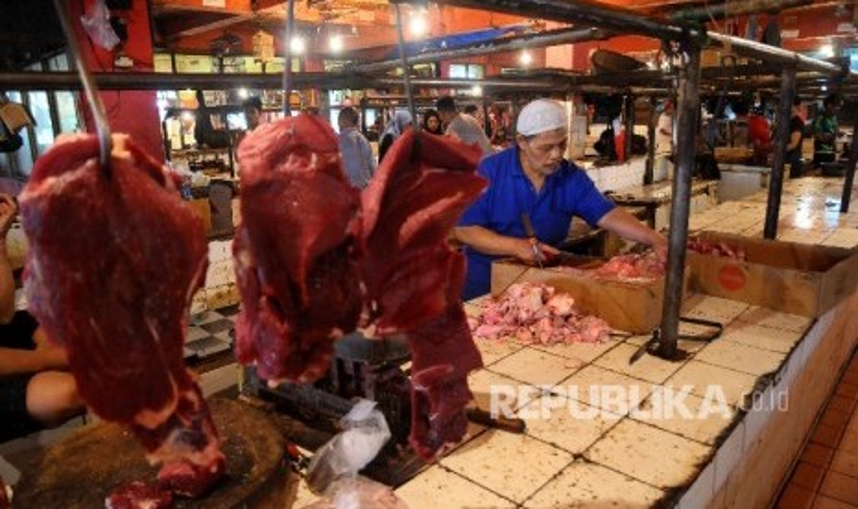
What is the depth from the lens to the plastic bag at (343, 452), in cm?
197.8
